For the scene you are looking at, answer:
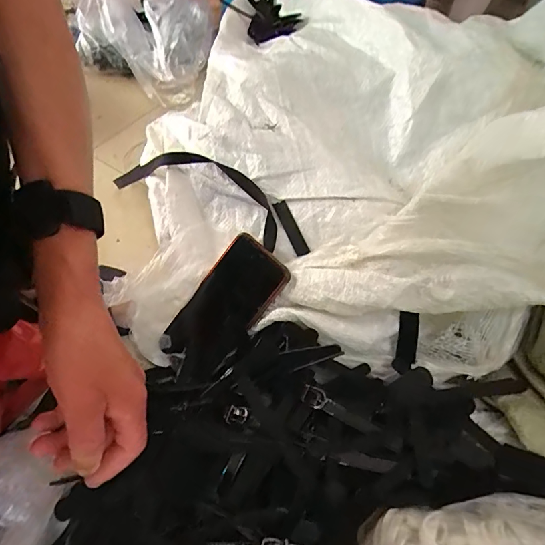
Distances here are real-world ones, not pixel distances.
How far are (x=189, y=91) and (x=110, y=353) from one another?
2.080ft

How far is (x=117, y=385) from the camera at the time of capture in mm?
253

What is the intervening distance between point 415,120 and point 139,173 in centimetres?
33.9

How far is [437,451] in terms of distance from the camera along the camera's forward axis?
32.4 cm

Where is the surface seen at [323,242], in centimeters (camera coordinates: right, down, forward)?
(5.1, -3.0, 40.8)

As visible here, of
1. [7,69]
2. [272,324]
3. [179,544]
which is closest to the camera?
[7,69]

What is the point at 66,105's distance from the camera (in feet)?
0.86

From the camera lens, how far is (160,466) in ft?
1.05

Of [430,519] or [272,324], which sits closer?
[430,519]

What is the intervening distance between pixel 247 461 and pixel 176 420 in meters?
0.07

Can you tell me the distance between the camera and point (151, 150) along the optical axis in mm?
534

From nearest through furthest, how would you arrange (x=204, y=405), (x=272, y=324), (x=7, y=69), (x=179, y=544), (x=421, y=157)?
1. (x=7, y=69)
2. (x=179, y=544)
3. (x=204, y=405)
4. (x=272, y=324)
5. (x=421, y=157)

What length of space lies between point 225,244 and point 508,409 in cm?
30.9

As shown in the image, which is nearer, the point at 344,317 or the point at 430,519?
the point at 430,519

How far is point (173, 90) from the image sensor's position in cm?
77.3

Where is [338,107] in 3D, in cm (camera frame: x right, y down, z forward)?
(8.0, -20.1, 49.5)

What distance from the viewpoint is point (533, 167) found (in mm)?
305

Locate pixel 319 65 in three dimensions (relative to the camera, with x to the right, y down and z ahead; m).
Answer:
(0.059, -0.261, 0.510)

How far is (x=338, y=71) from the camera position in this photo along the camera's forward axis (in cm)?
50.9

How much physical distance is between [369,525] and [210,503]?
0.417 ft

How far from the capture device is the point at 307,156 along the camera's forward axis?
447 millimetres

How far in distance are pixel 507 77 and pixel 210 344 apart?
45.1cm
